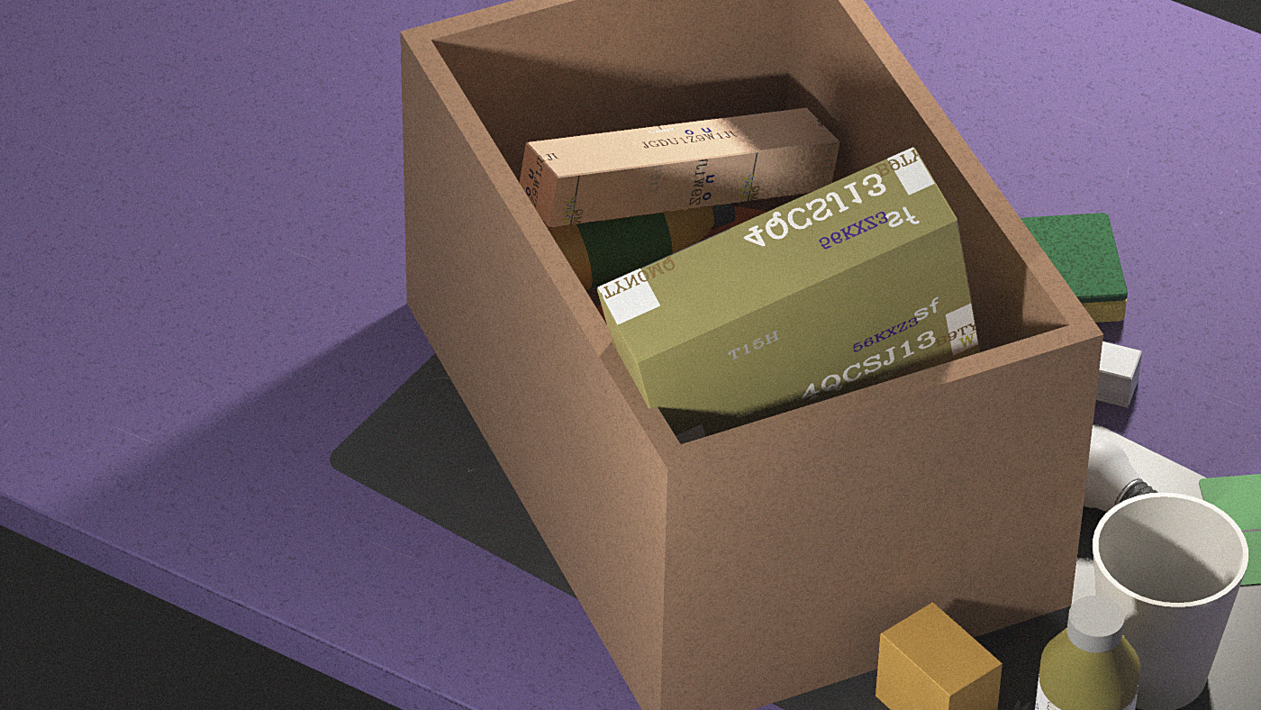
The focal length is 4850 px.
**Question:** Has the box at (677, 167) got more than 6 meters of space between it and the camera? Yes or no?
**Answer:** no

**Question:** How far is the bottle at (1089, 661) from me, looking through this camera? Answer in m. Roughly is fine. Just the number.
**Answer:** 2.6

**Question:** Please determine whether point (592, 406) is closer to the camera than point (963, 25). Yes or no?
**Answer:** yes

**Question:** What distance is the block at (935, 666) from the camera at? Answer in m. Roughly is fine. Just the number.
**Answer:** 2.7

